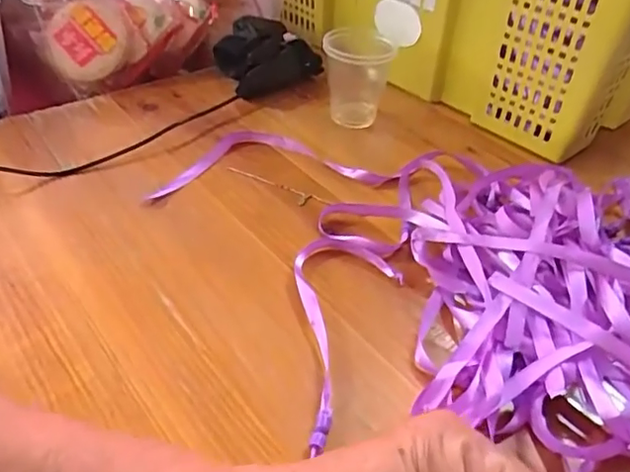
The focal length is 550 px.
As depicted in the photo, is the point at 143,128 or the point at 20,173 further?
the point at 143,128

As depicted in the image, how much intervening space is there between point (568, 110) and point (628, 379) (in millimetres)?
255

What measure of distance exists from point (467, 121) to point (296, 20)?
0.29 m

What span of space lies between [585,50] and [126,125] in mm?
404

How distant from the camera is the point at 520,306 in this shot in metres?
0.33

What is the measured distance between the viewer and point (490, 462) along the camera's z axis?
0.555 feet

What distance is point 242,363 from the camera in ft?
1.06

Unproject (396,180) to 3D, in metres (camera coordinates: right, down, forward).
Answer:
(0.069, -0.047, 0.472)

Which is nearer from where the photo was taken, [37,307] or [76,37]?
[37,307]

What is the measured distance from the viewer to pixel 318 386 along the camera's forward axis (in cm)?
31.4

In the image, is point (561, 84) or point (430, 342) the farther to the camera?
point (561, 84)

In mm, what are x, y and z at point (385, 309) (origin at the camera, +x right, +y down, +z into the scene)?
(46, 48, 364)

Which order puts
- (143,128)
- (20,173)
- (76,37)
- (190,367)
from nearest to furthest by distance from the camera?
(190,367) → (20,173) → (143,128) → (76,37)

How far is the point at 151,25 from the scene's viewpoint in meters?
0.61

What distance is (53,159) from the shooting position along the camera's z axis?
457 millimetres

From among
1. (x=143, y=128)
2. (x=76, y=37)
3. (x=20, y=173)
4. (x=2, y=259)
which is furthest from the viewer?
(x=76, y=37)

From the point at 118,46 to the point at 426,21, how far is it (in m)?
0.32

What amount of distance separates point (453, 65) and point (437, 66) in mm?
16

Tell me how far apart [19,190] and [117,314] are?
0.17 meters

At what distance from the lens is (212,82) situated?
1.971ft

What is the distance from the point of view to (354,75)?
55.7cm

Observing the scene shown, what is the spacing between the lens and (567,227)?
15.26 inches

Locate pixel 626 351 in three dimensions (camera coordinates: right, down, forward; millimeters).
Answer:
(173, 64, 306)
